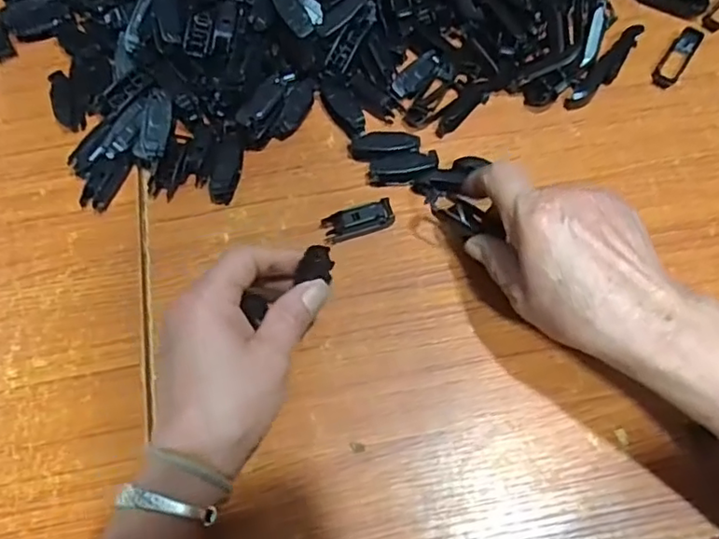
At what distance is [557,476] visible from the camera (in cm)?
35.3

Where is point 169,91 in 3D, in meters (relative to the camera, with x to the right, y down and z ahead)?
(-0.135, -0.126, 0.427)

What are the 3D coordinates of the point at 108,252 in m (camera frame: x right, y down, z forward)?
(-0.173, -0.012, 0.414)

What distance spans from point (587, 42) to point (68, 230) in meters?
0.403

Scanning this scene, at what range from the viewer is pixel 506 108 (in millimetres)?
456

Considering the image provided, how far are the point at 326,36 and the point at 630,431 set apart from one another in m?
0.336

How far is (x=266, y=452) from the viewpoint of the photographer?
361mm

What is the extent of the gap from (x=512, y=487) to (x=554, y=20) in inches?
13.09

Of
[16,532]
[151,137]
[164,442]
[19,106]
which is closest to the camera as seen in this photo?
[164,442]

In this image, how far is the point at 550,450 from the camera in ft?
1.175

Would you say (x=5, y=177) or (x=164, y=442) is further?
(x=5, y=177)

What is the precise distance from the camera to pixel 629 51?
1.545 ft

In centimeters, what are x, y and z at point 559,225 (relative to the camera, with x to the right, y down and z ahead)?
(10.2, -2.2, 30.5)

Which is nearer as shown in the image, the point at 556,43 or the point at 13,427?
the point at 13,427

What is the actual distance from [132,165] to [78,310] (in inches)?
4.43

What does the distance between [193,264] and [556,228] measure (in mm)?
237

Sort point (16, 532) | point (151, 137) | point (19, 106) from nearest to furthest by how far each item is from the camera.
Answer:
point (16, 532), point (151, 137), point (19, 106)

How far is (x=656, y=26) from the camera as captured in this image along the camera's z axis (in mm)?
483

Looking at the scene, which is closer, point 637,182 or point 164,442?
point 164,442

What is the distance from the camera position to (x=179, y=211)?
1.389 feet

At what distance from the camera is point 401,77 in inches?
17.79

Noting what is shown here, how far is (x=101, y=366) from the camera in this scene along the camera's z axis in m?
0.384

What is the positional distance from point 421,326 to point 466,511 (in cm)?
11.3
